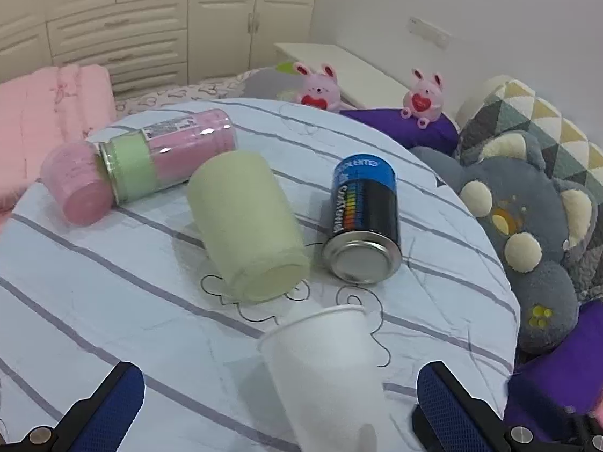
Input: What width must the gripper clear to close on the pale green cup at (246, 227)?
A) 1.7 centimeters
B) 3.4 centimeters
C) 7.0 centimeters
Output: C
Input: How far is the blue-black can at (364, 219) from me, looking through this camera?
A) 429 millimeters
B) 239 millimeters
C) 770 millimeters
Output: B
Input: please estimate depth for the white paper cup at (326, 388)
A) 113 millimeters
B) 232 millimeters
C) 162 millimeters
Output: C
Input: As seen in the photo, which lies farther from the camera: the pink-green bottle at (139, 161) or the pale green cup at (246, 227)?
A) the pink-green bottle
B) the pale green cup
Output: A
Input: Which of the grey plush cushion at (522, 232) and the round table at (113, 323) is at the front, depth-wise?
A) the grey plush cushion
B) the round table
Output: B
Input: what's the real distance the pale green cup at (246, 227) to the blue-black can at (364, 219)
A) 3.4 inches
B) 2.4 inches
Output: A
